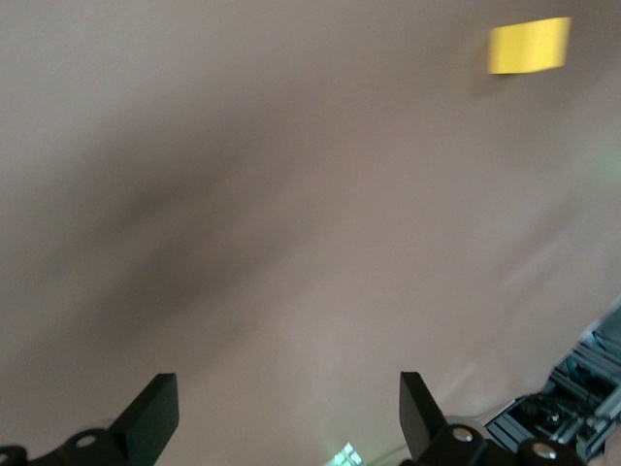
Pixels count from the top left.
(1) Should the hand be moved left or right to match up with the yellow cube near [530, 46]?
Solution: right
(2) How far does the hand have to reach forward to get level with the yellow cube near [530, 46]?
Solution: 10.0 inches
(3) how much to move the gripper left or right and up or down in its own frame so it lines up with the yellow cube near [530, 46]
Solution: right: 9.5 inches, then up: 9.6 inches
